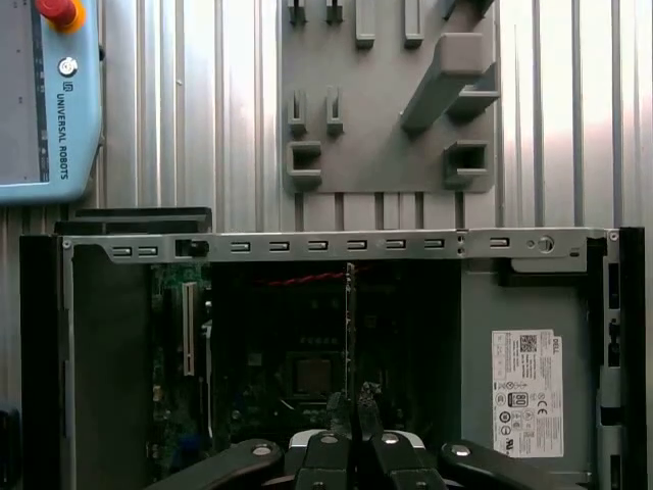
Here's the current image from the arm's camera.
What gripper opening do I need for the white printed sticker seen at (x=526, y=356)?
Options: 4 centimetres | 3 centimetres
4 centimetres
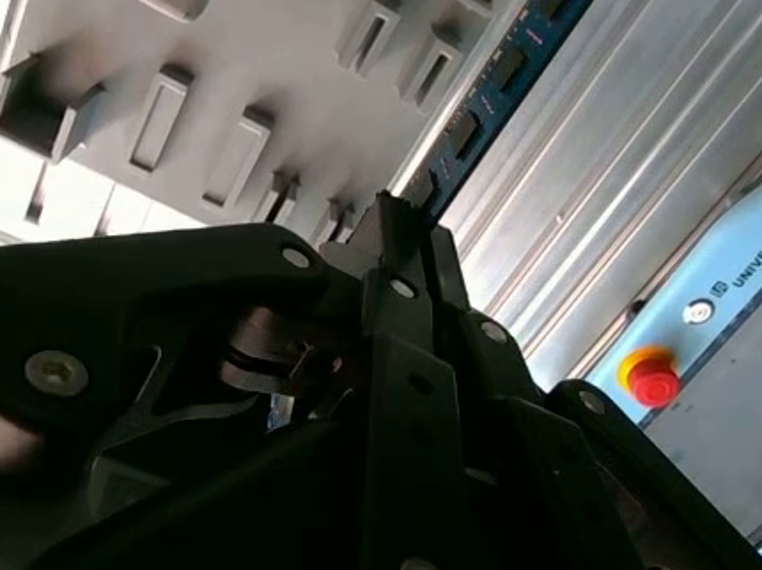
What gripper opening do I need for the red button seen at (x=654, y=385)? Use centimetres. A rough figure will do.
3 centimetres
